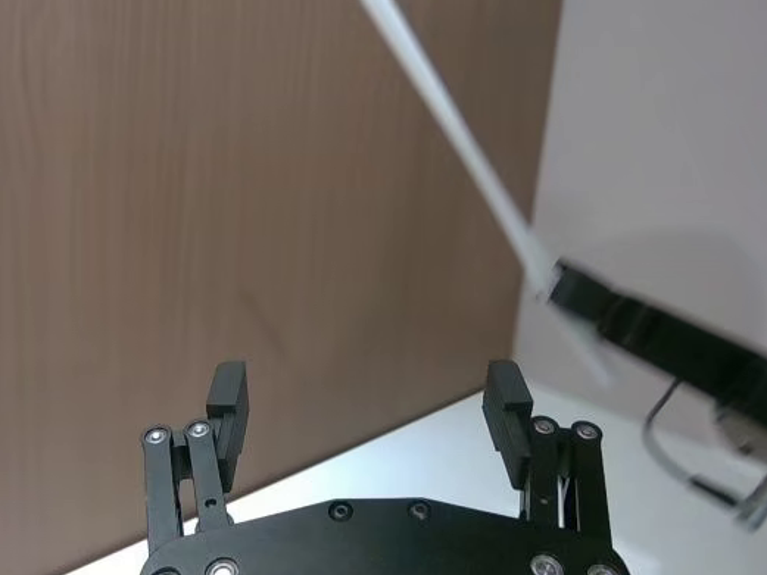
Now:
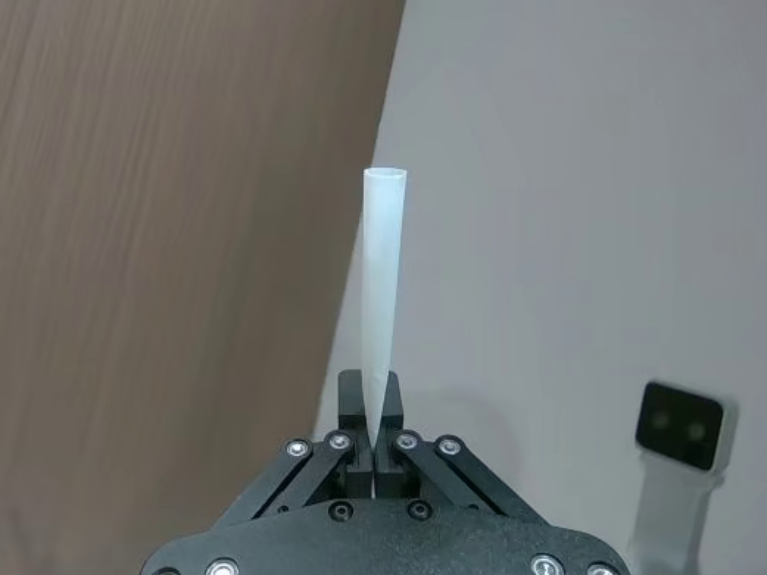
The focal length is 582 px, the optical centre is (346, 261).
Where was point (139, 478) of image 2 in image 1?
[340, 309]
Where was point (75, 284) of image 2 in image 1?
[262, 135]
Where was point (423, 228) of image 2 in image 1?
[620, 65]
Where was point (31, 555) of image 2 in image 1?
[258, 357]
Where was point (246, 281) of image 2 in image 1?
[423, 134]
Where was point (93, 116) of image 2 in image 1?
out of view
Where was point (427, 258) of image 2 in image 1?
[626, 97]
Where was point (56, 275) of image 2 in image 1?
[245, 127]
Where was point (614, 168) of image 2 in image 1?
out of view
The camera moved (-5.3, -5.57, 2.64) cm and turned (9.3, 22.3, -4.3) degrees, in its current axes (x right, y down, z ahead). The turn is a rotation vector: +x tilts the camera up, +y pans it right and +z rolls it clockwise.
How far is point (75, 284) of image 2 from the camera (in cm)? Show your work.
Same point in image 1: (262, 135)
Lens distortion: small
Without the rotation = (262, 135) rotated by (-9.3, -22.3, 4.3) degrees = (16, 206)
Parallax in y = 206 - 284 = -78 px
Pixels from centre = 206 - 261 = -55 px
Depth = (focal length × move down - pixels from centre × move ahead) / parallax = (582 × (-5.57) - (-55) × 2.64) / (-78) = (-3241.74 - (-145.2)) / (-78) = -3096.54 / (-78) = 39.7 cm
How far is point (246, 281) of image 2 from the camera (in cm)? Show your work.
Same point in image 1: (423, 134)
Lens distortion: small
Without the rotation = (423, 134) rotated by (-9.3, -22.3, 4.3) degrees = (199, 227)
Parallax in y = 227 - 281 = -54 px
Pixels from centre = 227 - 261 = -34 px
Depth = (focal length × move down - pixels from centre × move ahead) / parallax = (582 × (-5.57) - (-34) × 2.64) / (-54) = (-3241.74 - (-89.76)) / (-54) = -3151.98 / (-54) = 58.4 cm
